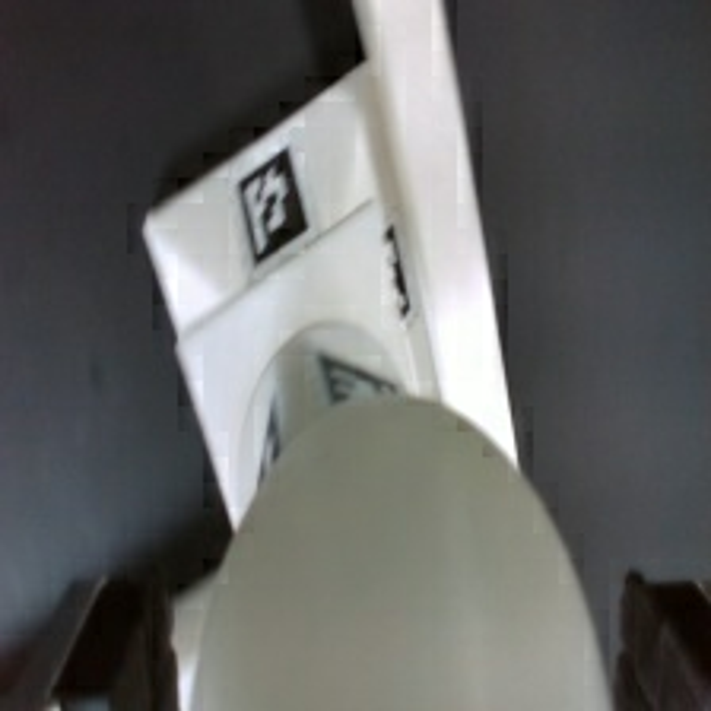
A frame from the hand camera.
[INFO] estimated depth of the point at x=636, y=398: 9.0 inches
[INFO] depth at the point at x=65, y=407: 7.4 inches
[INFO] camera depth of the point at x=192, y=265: 6.7 inches
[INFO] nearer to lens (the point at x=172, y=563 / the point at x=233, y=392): the point at x=233, y=392
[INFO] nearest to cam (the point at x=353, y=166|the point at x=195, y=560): the point at x=353, y=166
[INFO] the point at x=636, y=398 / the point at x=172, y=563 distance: 8.1 inches
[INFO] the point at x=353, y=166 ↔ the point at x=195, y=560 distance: 4.4 inches
